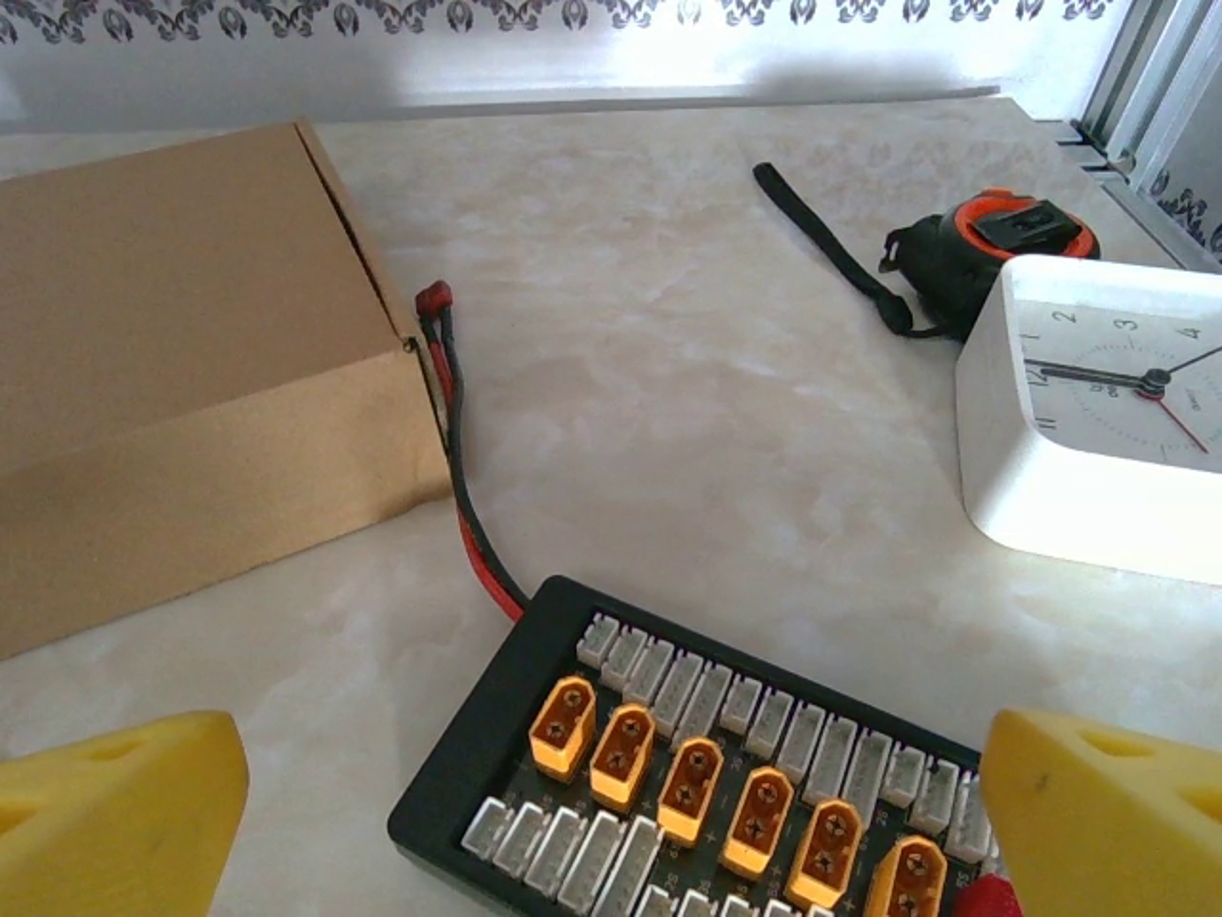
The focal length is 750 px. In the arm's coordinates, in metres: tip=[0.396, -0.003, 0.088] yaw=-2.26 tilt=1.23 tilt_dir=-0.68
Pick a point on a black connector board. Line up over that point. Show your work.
Black connector board: pixel (707, 765)
Spot straight below the gripper: (625, 891)
Error right in the image: about 0.016 m
Error up in the image: about 0.020 m
Image right, in the arm's axes = (cos(yaw), sin(yaw)) = (cos(-2.26), sin(-2.26)) = (-0.636, -0.772)
Image up, in the arm's axes = (-sin(yaw), cos(yaw)) = (0.772, -0.636)
Move = error right * image right + error up * image up = 0.016 * (-0.636, -0.772) + 0.020 * (0.772, -0.636) = (0.005, -0.025) m
Goal = tip + move = (0.396, -0.003) + (0.005, -0.025) = (0.401, -0.028) m
Length of the move = sqrt(0.005^2 + (-0.025)^2) = 0.025 m
Lined up before moving (within 0.02 m)? 0.025 >= 0.02, so no
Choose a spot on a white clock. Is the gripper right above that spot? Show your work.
White clock: pixel (1108, 411)
Spot straight below the gripper: (625, 891)
Error right in the image: about 0.131 m
Error up in the image: about 0.110 m
Image right, in the arm's axes = (cos(yaw), sin(yaw)) = (cos(-2.26), sin(-2.26)) = (-0.636, -0.772)
Image up, in the arm's axes = (-sin(yaw), cos(yaw)) = (0.772, -0.636)
Move = error right * image right + error up * image up = 0.131 * (-0.636, -0.772) + 0.110 * (0.772, -0.636) = (0.002, -0.171) m
Goal = tip + move = (0.396, -0.003) + (0.002, -0.171) = (0.398, -0.174) m
Length of the move = sqrt(0.002^2 + (-0.171)^2) = 0.171 m
Lined up (within 0.02 m)? 0.171 >= 0.02, so no
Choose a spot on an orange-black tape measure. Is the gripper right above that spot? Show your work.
Orange-black tape measure: pixel (993, 239)
Spot straight below the gripper: (625, 891)
Error right in the image: about 0.127 m
Error up in the image: about 0.187 m
Image right, in the arm's axes = (cos(yaw), sin(yaw)) = (cos(-2.26), sin(-2.26)) = (-0.636, -0.772)
Image up, in the arm's axes = (-sin(yaw), cos(yaw)) = (0.772, -0.636)
Move = error right * image right + error up * image up = 0.127 * (-0.636, -0.772) + 0.187 * (0.772, -0.636) = (0.064, -0.217) m
Goal = tip + move = (0.396, -0.003) + (0.064, -0.217) = (0.460, -0.220) m
Length of the move = sqrt(0.064^2 + (-0.217)^2) = 0.226 m
Lined up (within 0.02 m)? 0.226 >= 0.02, so no
